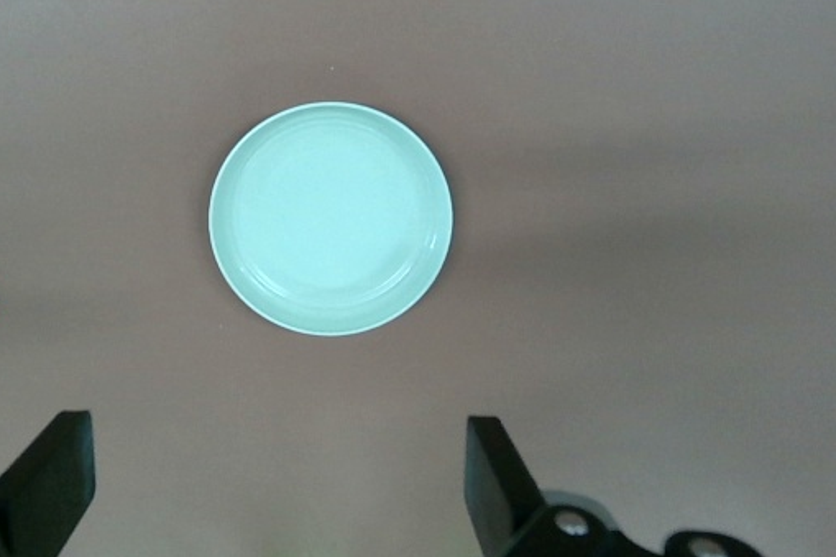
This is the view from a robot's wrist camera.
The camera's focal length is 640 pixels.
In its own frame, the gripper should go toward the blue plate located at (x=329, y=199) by 16 mm right and 15 mm up.
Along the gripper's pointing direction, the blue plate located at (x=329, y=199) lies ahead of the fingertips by 374 mm.
